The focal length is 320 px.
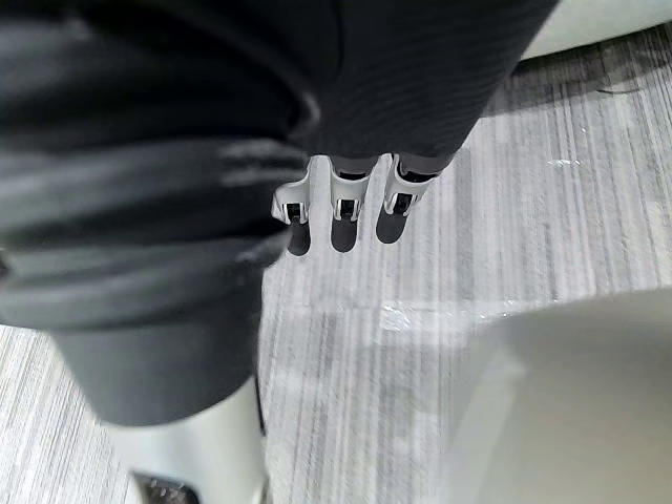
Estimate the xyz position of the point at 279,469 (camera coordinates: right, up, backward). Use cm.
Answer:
(-8.0, -34.8, -53.5)

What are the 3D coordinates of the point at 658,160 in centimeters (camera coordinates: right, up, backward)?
(53.4, 16.7, -49.9)

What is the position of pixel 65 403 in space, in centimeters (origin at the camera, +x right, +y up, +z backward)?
(-61.3, -32.8, -73.7)

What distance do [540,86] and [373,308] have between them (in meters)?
0.53

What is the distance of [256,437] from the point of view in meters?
0.07

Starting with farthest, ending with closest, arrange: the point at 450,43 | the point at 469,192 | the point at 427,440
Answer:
the point at 469,192 > the point at 427,440 > the point at 450,43

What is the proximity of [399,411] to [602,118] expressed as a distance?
612 millimetres

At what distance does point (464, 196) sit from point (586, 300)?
24.8cm

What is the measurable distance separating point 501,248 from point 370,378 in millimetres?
310

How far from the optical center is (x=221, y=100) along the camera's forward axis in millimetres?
40

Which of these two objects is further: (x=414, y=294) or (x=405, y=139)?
(x=414, y=294)

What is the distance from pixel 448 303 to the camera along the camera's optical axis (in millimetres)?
529

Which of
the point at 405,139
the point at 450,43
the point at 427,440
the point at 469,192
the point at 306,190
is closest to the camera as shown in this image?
the point at 450,43

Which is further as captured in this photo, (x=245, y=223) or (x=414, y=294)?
(x=414, y=294)

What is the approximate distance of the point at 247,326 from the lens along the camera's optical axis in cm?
6.0

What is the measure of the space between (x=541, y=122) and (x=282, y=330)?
615mm

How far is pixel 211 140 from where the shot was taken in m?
0.04

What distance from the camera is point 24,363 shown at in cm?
82.3

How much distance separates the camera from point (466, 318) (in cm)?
51.3

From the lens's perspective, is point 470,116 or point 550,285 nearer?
point 470,116

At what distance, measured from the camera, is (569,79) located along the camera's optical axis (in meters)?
0.58

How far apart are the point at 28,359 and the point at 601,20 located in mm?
1339

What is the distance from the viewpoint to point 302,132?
56mm
